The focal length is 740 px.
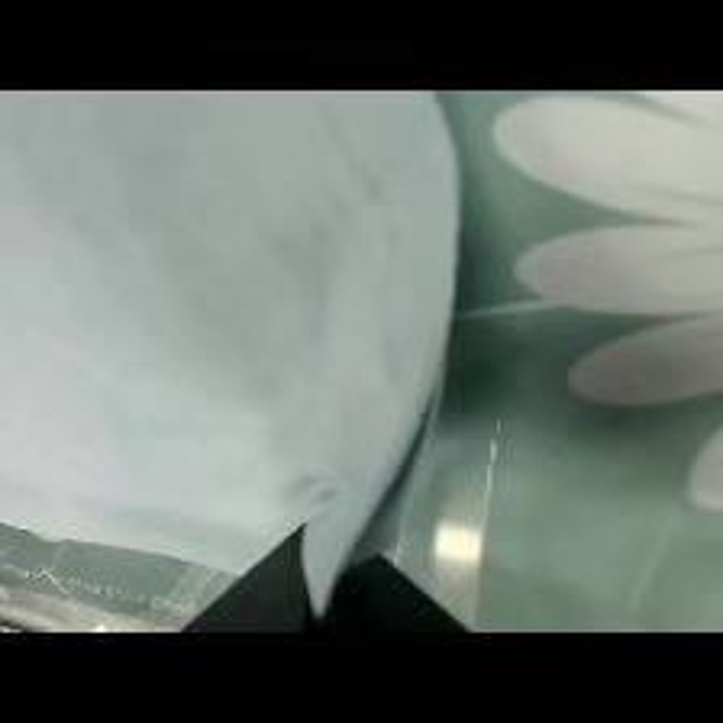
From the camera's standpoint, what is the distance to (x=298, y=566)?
164 mm

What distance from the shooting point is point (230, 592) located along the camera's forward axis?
0.15 m

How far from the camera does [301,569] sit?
16.2cm

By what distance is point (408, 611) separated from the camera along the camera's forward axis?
13.8 centimetres

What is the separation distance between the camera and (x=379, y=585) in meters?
0.15

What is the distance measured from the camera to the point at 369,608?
0.461ft

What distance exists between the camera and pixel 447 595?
224 millimetres

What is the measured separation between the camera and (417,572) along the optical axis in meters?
0.22
